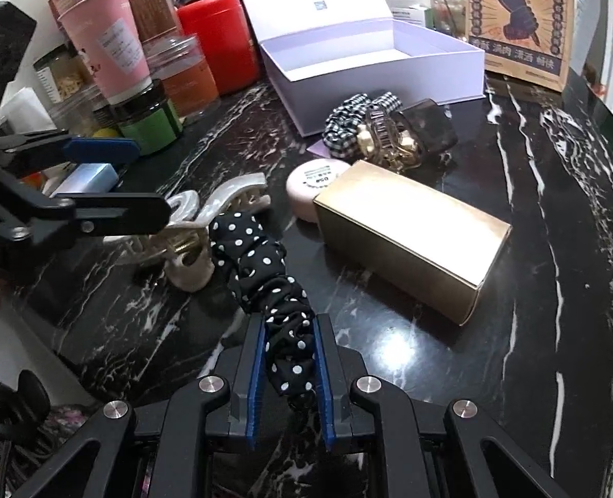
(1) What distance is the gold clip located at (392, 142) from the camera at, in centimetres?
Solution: 19.6 centimetres
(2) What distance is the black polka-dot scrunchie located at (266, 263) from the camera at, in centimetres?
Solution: 13.4 centimetres
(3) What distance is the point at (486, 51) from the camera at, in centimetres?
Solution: 31.8 centimetres
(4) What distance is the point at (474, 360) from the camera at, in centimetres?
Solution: 13.4 centimetres
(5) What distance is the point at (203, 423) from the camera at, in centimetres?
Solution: 6.3 centimetres
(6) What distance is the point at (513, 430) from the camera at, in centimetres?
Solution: 10.6 centimetres
